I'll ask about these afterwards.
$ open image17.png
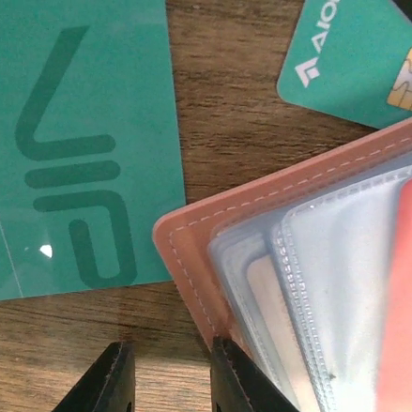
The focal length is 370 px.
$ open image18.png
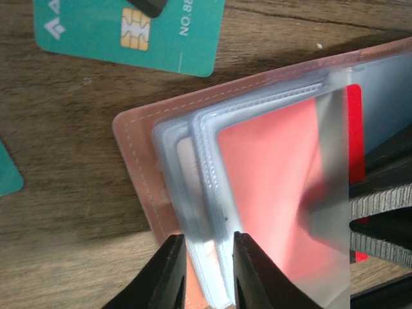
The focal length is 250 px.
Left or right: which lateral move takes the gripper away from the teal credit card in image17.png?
right
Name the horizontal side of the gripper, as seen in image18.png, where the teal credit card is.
left
